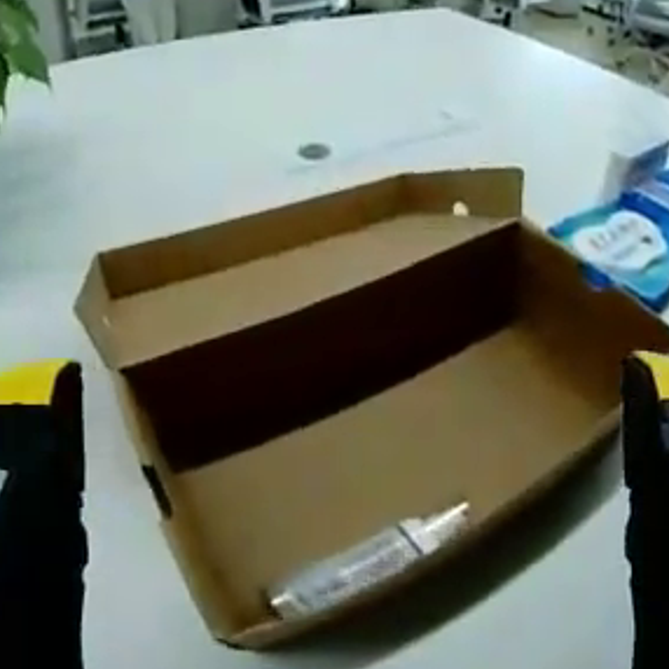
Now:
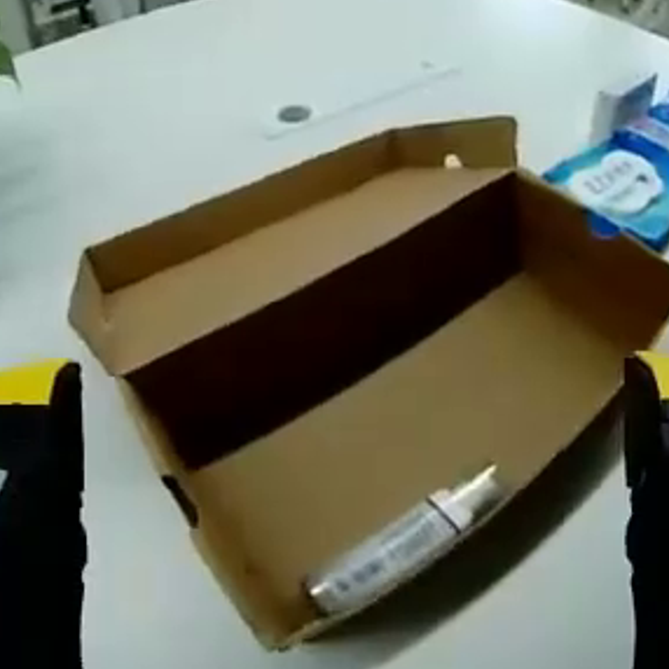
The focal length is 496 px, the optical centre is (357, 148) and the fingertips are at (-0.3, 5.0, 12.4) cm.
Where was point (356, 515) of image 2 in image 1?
[326, 533]
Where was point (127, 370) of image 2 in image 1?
[125, 365]
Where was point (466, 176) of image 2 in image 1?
[471, 223]
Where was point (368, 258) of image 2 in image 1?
[368, 289]
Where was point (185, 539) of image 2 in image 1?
[157, 530]
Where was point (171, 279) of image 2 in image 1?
[178, 291]
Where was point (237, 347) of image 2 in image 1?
[233, 357]
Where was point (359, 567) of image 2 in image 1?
[321, 583]
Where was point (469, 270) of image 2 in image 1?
[466, 312]
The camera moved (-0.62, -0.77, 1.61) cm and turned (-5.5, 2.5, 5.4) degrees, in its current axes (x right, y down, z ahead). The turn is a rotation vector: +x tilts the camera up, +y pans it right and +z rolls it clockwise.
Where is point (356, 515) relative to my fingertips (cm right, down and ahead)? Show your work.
In image 1: (326, 533)
Lens distortion: too large to triangulate
Estimated depth ≈ 22.0 cm
Right of the camera ≈ -0.1 cm
Down from the camera ≈ 20.4 cm
From the fingertips = (right, down, depth) - fingertips = (-0.1, 20.4, 22.0) - (-0.3, 5.0, 12.4) = (0.2, 15.4, 9.6) cm
Between the fingers? no
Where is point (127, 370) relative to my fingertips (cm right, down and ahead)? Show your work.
In image 1: (125, 365)
Lens distortion: too large to triangulate
Estimated depth ≈ 20.9 cm
Right of the camera ≈ -11.4 cm
Down from the camera ≈ 11.1 cm
From the fingertips = (right, down, depth) - fingertips = (-11.4, 11.1, 20.9) - (-0.3, 5.0, 12.4) = (-11.1, 6.1, 8.5) cm
Between the fingers? no
